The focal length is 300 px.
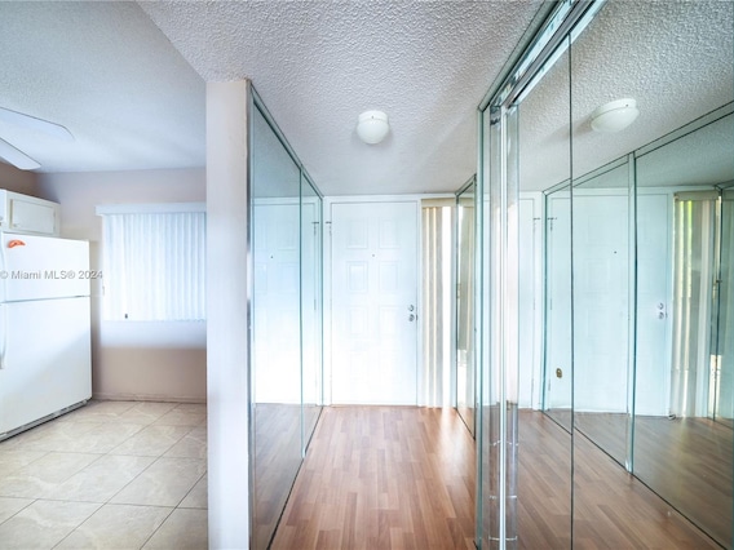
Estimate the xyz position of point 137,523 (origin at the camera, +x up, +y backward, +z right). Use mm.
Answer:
(-1448, -1636, -1341)

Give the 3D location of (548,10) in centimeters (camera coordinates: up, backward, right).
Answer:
(86, -100, 58)

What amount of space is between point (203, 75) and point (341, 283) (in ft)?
7.87

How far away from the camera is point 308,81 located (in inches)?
52.5

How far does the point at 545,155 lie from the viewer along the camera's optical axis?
1.80m

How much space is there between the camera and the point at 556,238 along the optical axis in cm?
194

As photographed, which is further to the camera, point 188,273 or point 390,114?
point 188,273

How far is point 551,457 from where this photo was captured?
199 centimetres

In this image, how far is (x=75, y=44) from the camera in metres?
1.46

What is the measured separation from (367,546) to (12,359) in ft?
11.1

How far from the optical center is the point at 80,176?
3307 millimetres

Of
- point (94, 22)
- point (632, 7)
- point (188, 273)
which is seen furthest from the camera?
point (188, 273)

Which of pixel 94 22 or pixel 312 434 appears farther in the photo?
pixel 312 434

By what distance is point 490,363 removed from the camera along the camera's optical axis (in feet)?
4.90

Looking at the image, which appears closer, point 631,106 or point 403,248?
point 631,106

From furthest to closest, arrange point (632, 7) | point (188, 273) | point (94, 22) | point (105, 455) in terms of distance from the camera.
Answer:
1. point (188, 273)
2. point (105, 455)
3. point (94, 22)
4. point (632, 7)

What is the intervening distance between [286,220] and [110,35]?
1.27 meters

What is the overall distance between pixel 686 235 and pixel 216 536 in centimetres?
232

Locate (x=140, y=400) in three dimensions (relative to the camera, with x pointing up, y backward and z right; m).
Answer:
(-1.47, -3.28, -2.66)

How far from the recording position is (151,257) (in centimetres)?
324

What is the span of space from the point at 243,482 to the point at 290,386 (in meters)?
0.81

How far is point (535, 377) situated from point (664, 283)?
92 cm

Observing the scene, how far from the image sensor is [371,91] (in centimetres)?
142
